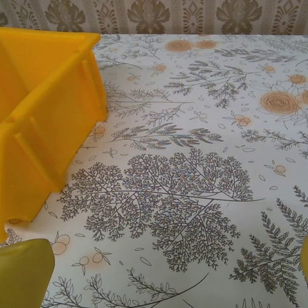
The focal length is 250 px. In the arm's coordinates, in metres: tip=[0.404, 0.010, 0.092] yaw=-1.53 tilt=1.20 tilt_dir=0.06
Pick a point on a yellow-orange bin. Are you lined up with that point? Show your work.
Yellow-orange bin: at (25, 116)
Spot straight below the gripper: (183, 302)
Error right in the image ≈ -0.094 m
Error up in the image ≈ 0.087 m
Image right, in the arm's axes = (cos(yaw), sin(yaw)) = (cos(-1.53), sin(-1.53)) = (0.041, -0.999)
Image up, in the arm's axes = (-sin(yaw), cos(yaw)) = (0.999, 0.041)
Move = error right · image right + error up · image up = -0.094 · (0.041, -0.999) + 0.087 · (0.999, 0.041) = (0.083, 0.097) m
Target = tip + move = (0.404, 0.010) + (0.083, 0.097) = (0.487, 0.107) m
Distance to move = √(0.083² + 0.097²) = 0.128 m
Lined up (within 0.02 m)? 0.128 ≥ 0.02, so no
